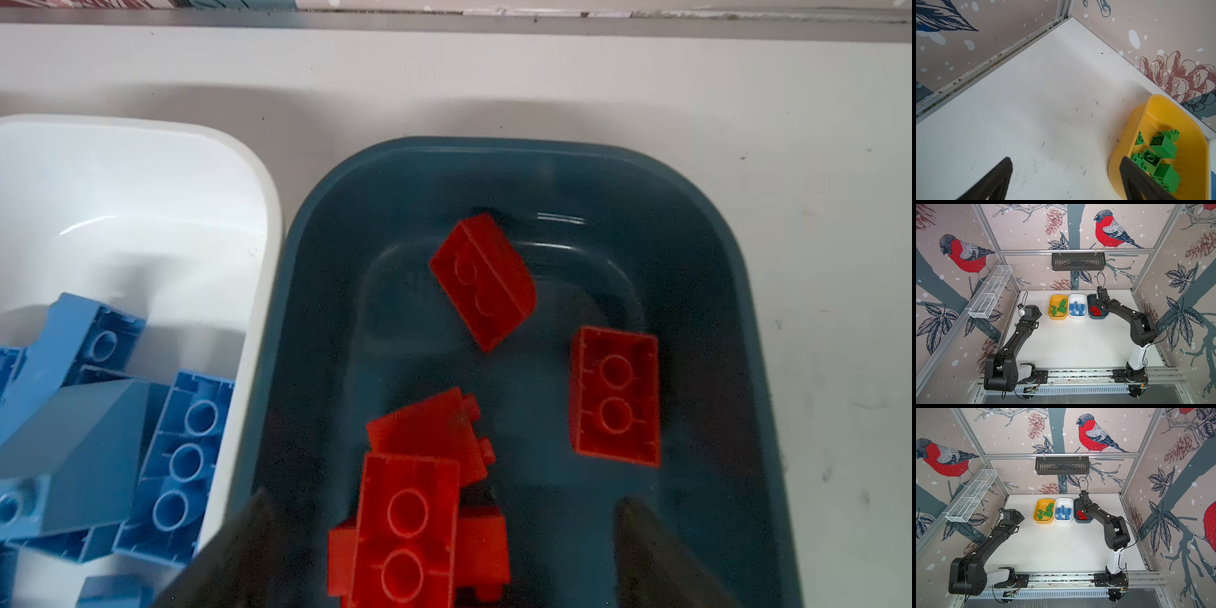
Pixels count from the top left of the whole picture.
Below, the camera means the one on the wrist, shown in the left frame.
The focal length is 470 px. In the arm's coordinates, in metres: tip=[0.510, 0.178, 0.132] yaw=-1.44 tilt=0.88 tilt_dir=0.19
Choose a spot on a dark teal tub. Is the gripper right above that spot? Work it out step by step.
Dark teal tub: pixel (500, 149)
Going straight down, the gripper lands at: (450, 498)
Offset right in the image: about 0.020 m
Offset up in the image: about 0.114 m
Image right, in the arm's axes = (cos(yaw), sin(yaw)) = (cos(-1.44), sin(-1.44)) = (0.130, -0.991)
Image up, in the arm's axes = (-sin(yaw), cos(yaw)) = (0.991, 0.130)
Move = offset right * image right + offset up * image up = 0.020 * (0.130, -0.991) + 0.114 * (0.991, 0.130) = (0.116, -0.005) m
New position = tip + move = (0.510, 0.178) + (0.116, -0.005) = (0.626, 0.173) m
Length of the move = sqrt(0.116^2 + (-0.005)^2) = 0.116 m
Lined up (within 0.02 m)? 0.116 >= 0.02, so no
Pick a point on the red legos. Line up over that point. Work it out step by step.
Red legos: pixel (406, 563)
Going straight down, the gripper lands at: (450, 498)
Offset right in the image: about -0.014 m
Offset up in the image: about -0.017 m
Image right, in the arm's axes = (cos(yaw), sin(yaw)) = (cos(-1.44), sin(-1.44)) = (0.130, -0.991)
Image up, in the arm's axes = (-sin(yaw), cos(yaw)) = (0.991, 0.130)
Move = offset right * image right + offset up * image up = -0.014 * (0.130, -0.991) + (-0.017) * (0.991, 0.130) = (-0.019, 0.012) m
New position = tip + move = (0.510, 0.178) + (-0.019, 0.012) = (0.491, 0.190) m
Length of the move = sqrt((-0.019)^2 + 0.012^2) = 0.022 m
Already lined up (within 0.02 m)? 0.022 >= 0.02, so no
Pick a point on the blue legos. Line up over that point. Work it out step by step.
Blue legos: pixel (181, 454)
Going straight down, the gripper lands at: (450, 498)
Offset right in the image: about -0.110 m
Offset up in the image: about 0.013 m
Image right, in the arm's axes = (cos(yaw), sin(yaw)) = (cos(-1.44), sin(-1.44)) = (0.130, -0.991)
Image up, in the arm's axes = (-sin(yaw), cos(yaw)) = (0.991, 0.130)
Move = offset right * image right + offset up * image up = -0.110 * (0.130, -0.991) + 0.013 * (0.991, 0.130) = (-0.001, 0.111) m
New position = tip + move = (0.510, 0.178) + (-0.001, 0.111) = (0.509, 0.289) m
Length of the move = sqrt((-0.001)^2 + 0.111^2) = 0.111 m
Already lined up (within 0.02 m)? 0.111 >= 0.02, so no
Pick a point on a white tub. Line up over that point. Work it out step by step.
White tub: pixel (65, 128)
Going straight down, the gripper lands at: (450, 498)
Offset right in the image: about -0.158 m
Offset up in the image: about 0.130 m
Image right, in the arm's axes = (cos(yaw), sin(yaw)) = (cos(-1.44), sin(-1.44)) = (0.130, -0.991)
Image up, in the arm's axes = (-sin(yaw), cos(yaw)) = (0.991, 0.130)
Move = offset right * image right + offset up * image up = -0.158 * (0.130, -0.991) + 0.130 * (0.991, 0.130) = (0.108, 0.173) m
New position = tip + move = (0.510, 0.178) + (0.108, 0.173) = (0.618, 0.351) m
Length of the move = sqrt(0.108^2 + 0.173^2) = 0.204 m
Already lined up (within 0.02 m)? 0.204 >= 0.02, so no
